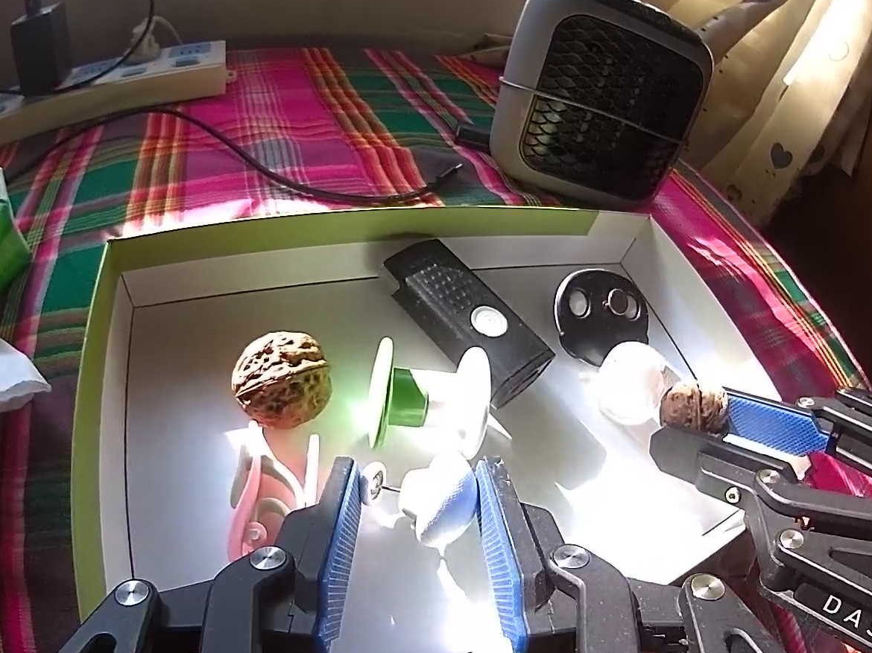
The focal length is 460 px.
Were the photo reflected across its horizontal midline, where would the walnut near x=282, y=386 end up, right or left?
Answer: left
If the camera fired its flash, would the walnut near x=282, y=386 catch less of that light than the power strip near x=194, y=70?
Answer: no
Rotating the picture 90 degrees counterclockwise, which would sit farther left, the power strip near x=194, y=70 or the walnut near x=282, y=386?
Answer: the power strip
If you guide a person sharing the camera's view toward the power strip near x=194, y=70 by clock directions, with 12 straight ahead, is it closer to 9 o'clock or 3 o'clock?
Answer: 9 o'clock
